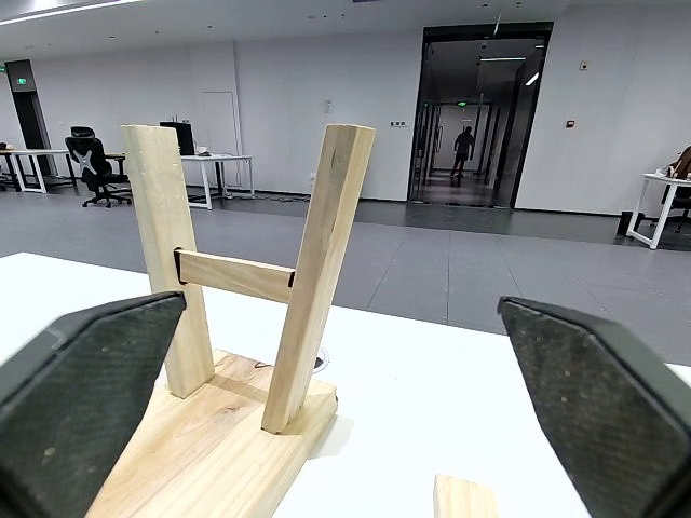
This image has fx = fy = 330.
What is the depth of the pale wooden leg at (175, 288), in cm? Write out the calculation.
Real span ~ 21.4 cm
Endpoints: (147, 126), (193, 391)
Span in pixels = sqrt((193 - 147)**2 + (391 - 126)**2) = 269 px
Depth = focal length * real span / span in pixels = 330 * 21.4 / 269 = 26.3 cm
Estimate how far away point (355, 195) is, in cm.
20.1
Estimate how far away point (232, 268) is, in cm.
24.3
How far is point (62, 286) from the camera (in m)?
0.525
